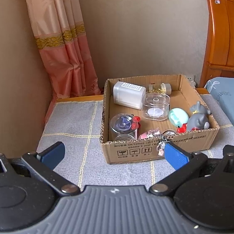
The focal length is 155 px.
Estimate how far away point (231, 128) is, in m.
0.353
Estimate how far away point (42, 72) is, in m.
0.722
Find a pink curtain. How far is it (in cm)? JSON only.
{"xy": [62, 50], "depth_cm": 62.7}
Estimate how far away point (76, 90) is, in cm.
75.4
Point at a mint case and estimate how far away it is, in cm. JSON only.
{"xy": [177, 115], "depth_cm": 36.0}
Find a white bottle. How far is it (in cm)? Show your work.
Location: (129, 95)
Edges: (125, 106), (131, 83)
Apparent span = sqrt((131 - 125)^2 + (106 - 83)^2) = 24 px
Actual span ≈ 6.6 cm
Distance from the camera = focal length * actual span / apparent span = 155 * 6.6 / 24 = 42.6 cm
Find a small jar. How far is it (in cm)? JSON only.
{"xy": [159, 88], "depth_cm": 48.4}
